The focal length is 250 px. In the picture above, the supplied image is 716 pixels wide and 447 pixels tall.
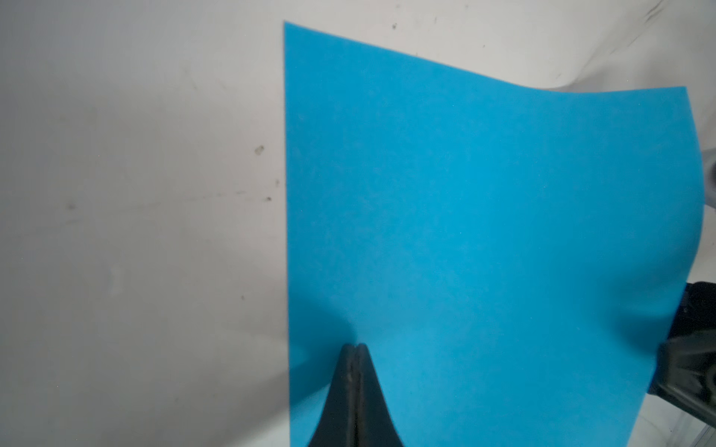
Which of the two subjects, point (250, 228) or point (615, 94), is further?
point (615, 94)

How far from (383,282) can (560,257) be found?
10.8 cm

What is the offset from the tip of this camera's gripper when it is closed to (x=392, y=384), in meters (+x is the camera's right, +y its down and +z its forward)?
(0.017, 0.016, 0.013)

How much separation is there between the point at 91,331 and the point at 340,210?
0.073 m

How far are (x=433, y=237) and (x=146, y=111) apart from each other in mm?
99

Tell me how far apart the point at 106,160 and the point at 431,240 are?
104 millimetres

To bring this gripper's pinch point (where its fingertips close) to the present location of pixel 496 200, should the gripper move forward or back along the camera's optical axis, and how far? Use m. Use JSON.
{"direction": "forward", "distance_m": 0.019}

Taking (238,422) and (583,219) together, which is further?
(583,219)

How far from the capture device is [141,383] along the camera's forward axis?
2.79 inches

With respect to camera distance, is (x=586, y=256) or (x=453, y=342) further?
(x=586, y=256)

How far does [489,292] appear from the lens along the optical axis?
0.391 ft

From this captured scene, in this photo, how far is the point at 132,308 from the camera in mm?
68

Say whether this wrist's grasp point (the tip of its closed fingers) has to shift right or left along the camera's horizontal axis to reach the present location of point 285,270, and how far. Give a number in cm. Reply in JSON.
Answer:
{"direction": "left", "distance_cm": 2.2}

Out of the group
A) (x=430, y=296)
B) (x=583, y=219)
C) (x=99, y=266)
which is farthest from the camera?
(x=583, y=219)

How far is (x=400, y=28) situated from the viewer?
0.088 metres

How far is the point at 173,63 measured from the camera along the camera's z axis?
65 mm

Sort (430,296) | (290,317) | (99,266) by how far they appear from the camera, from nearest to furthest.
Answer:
(99,266) → (290,317) → (430,296)

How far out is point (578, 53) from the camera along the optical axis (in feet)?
0.429

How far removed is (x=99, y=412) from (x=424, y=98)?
0.438 feet

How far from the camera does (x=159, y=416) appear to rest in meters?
0.074

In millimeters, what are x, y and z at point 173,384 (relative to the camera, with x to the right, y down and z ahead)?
(-54, 46, 74)

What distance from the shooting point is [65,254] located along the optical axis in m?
0.061

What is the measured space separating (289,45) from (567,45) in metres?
0.141

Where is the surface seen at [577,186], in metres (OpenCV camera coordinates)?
(0.120, -0.016, 0.135)

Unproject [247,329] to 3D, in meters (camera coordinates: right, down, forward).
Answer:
(-0.034, 0.034, 0.081)

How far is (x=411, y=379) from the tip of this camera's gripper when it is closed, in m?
0.035

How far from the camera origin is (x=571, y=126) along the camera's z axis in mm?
131
